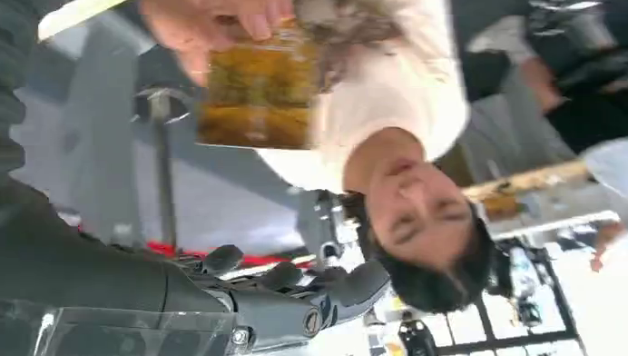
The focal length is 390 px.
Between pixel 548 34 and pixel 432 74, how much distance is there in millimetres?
1859

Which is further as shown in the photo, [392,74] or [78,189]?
[78,189]

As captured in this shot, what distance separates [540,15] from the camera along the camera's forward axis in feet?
6.639

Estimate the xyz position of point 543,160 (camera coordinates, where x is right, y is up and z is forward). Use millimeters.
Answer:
(1322, 102, 2347)

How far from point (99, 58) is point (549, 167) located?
225.6 cm

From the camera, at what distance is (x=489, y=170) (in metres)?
2.324

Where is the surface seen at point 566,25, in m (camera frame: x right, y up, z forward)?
(1.332, 0.804, 2.144)

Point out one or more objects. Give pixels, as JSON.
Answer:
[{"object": "yellow-brown card", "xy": [262, 93]}]

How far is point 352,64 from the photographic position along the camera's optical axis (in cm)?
74.1

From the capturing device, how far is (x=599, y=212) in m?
2.369

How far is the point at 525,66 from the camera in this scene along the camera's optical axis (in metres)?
2.186

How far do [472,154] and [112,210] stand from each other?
1.973m

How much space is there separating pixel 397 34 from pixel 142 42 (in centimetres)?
137.1

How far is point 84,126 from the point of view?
1.361 m

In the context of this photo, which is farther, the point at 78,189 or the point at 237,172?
the point at 237,172

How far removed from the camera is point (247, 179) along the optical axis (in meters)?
3.514

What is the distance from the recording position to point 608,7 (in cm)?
209.9
